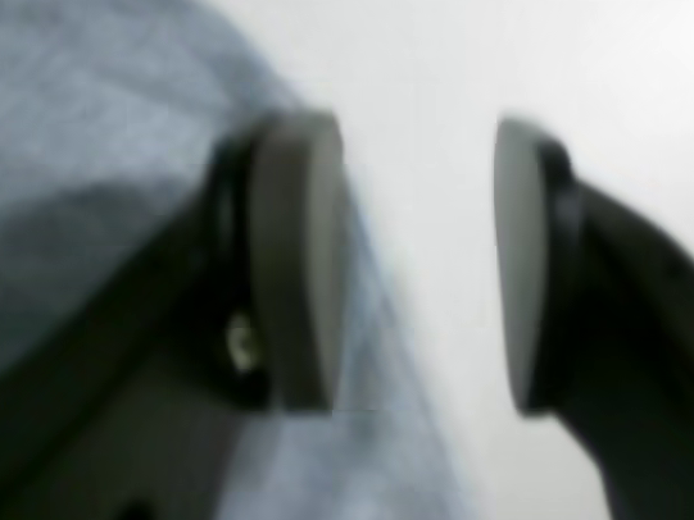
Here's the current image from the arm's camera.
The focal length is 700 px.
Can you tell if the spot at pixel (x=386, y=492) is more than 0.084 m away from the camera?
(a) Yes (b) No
a
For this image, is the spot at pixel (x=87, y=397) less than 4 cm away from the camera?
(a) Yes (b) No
b
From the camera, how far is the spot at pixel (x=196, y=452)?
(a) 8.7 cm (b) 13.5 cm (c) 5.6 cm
a
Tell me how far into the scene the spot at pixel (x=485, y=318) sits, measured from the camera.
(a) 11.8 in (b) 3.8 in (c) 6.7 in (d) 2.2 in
c
